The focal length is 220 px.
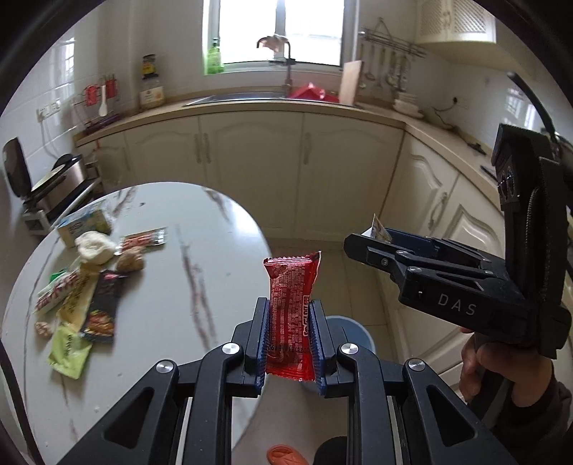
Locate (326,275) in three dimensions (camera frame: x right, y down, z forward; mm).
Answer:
(204, 151, 1159)

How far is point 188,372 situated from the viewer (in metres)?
0.07

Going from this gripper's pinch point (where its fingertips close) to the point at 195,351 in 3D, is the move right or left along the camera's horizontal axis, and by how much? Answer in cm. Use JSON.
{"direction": "left", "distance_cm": 9.0}

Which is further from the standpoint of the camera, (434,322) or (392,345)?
(392,345)

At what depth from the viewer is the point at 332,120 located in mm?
772

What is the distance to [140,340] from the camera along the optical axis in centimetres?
19.4

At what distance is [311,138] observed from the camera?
83.4cm

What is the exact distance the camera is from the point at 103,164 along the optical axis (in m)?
0.88

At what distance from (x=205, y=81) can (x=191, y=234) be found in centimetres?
134.0

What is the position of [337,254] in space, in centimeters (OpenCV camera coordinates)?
(28.5, 4.6, 126.6)

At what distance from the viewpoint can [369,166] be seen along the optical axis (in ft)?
2.93

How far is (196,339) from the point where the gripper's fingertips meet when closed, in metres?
0.13

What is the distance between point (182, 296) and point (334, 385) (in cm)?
22.4

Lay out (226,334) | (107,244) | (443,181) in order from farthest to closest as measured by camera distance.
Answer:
(443,181)
(107,244)
(226,334)

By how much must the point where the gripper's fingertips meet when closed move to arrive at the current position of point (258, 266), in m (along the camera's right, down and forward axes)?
(-0.035, -0.011, 0.148)

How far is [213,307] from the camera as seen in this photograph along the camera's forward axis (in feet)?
0.77

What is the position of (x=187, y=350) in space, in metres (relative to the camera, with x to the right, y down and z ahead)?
(-0.098, 0.103, 0.194)

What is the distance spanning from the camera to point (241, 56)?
1.02 meters

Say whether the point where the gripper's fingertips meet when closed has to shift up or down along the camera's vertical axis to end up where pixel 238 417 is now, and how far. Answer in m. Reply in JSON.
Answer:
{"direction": "down", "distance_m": 0.111}

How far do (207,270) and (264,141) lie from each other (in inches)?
28.99

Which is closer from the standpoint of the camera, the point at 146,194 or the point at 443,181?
the point at 146,194

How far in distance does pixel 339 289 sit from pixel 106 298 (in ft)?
3.34

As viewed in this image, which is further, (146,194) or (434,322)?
(434,322)

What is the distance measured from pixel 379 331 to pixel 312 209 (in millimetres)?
648

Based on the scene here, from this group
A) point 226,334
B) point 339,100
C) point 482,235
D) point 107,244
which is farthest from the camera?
point 339,100

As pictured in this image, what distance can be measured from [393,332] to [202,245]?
841 millimetres

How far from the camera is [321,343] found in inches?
3.12
